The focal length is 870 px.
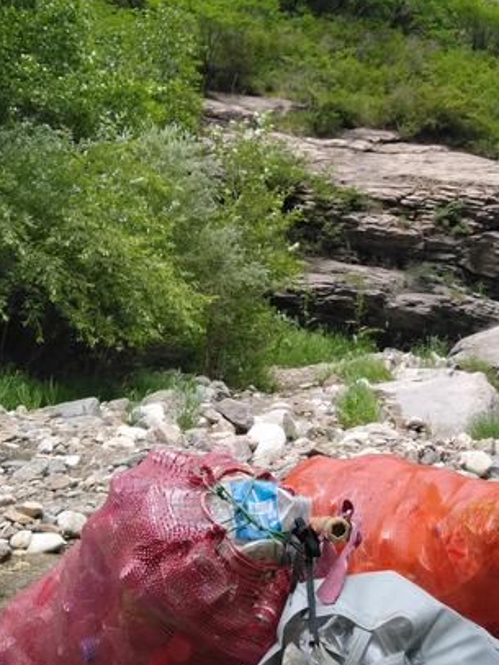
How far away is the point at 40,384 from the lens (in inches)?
314

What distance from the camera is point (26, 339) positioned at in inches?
344

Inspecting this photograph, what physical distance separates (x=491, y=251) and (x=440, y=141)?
15.7 feet

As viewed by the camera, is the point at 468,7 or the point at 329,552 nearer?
the point at 329,552

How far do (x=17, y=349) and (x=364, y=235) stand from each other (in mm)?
9037

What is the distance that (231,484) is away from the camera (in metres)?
1.91

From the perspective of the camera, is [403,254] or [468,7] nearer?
[403,254]

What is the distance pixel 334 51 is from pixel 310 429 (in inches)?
701

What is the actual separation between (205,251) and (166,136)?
165cm

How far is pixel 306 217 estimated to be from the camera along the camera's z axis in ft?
53.4

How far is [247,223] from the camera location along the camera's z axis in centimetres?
1061

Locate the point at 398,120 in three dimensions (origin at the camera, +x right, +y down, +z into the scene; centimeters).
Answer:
(351, -500, 1996)

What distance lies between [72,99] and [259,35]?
1156 cm

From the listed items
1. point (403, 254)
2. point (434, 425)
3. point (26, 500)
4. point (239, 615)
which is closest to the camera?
point (239, 615)

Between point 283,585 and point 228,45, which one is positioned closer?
point 283,585

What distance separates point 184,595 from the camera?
5.67ft

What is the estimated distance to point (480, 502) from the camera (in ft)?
6.75

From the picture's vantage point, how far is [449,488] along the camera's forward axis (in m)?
2.16

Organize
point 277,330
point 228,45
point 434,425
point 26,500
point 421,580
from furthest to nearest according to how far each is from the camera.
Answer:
point 228,45, point 277,330, point 434,425, point 26,500, point 421,580

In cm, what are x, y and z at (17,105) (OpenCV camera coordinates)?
(-250, -246, 947)

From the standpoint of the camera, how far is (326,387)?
10.0m

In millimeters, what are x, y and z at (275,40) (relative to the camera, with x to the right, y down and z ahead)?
(636, -7243, 21000)

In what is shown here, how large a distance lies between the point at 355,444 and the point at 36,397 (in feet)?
9.04
